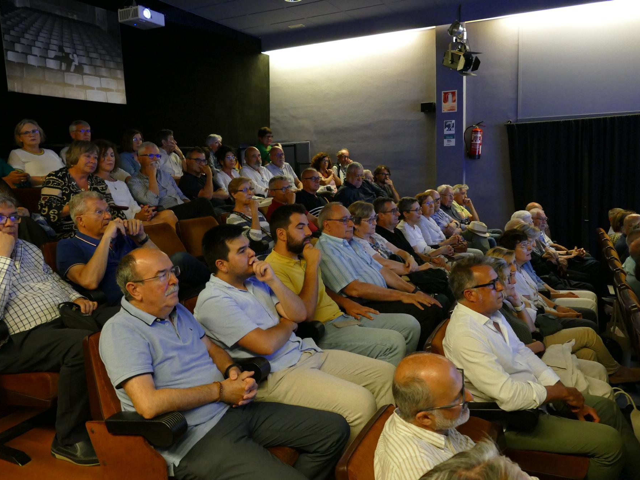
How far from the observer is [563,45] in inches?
290

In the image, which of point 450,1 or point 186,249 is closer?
point 186,249

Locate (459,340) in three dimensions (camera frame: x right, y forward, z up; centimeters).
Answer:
(55, 200, -40)

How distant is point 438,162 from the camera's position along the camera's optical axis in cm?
807

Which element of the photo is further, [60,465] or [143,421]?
[60,465]

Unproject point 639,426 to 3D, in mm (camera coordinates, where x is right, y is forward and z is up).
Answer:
(1369, 2177, -800)

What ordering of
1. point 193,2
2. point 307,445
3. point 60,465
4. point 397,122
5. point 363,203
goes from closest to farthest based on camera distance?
point 307,445, point 60,465, point 363,203, point 193,2, point 397,122

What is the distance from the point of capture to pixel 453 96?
7822mm

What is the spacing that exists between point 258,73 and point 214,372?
25.7 feet

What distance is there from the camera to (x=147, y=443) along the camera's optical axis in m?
1.56

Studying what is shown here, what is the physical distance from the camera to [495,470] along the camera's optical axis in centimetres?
90

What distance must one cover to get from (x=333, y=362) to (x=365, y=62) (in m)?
7.12

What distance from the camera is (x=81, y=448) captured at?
2.14m

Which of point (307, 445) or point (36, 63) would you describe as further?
point (36, 63)

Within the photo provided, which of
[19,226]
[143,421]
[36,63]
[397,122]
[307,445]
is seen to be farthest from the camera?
[397,122]

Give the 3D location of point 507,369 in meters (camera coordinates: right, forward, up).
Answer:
(0.76, 2.06, -0.53)

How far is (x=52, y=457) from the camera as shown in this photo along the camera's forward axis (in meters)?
2.28

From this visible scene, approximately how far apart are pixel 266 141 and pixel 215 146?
50.2 inches

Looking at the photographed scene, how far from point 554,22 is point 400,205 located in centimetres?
450

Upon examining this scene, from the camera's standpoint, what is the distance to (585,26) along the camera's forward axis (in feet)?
23.7

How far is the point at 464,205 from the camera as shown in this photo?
769 cm

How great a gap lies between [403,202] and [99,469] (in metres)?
3.57

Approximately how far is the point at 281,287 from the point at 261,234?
1.61m
